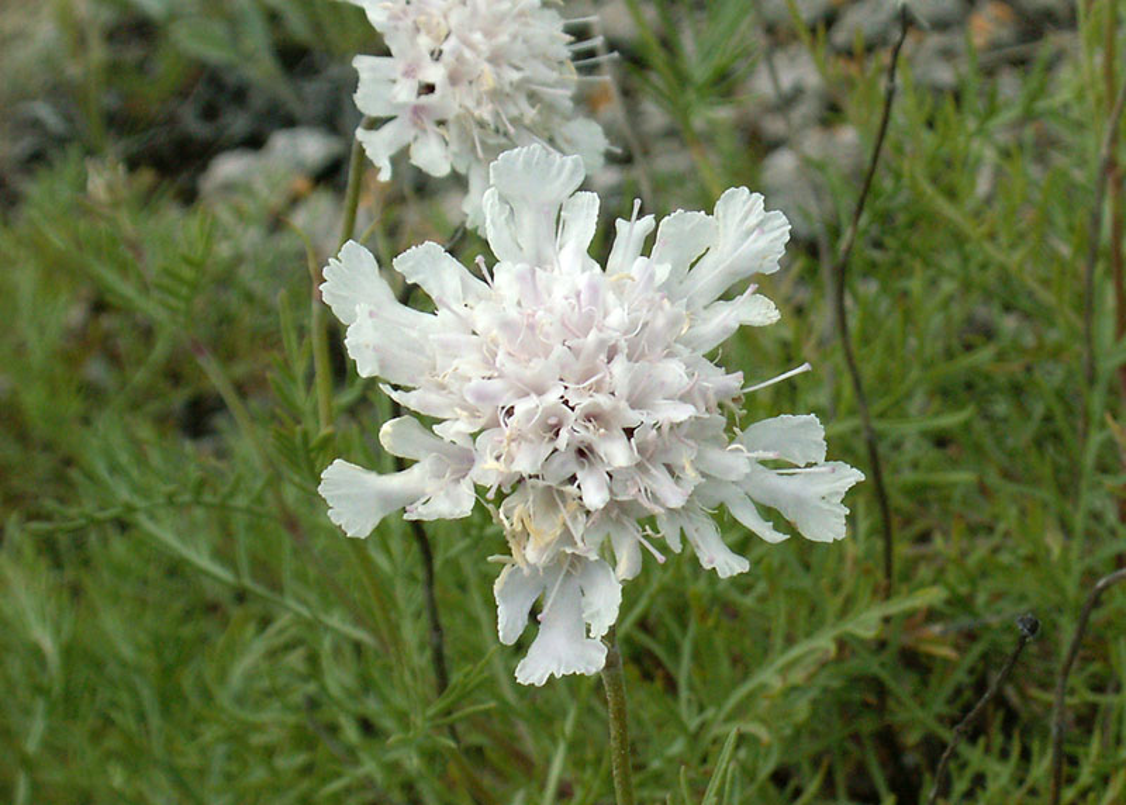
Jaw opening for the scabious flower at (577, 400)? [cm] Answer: 4.6
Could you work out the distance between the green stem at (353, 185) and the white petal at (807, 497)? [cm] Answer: 5.6
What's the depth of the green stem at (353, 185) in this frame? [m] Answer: 0.182
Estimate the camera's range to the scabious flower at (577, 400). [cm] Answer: 15.0
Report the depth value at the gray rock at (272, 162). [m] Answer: 0.399
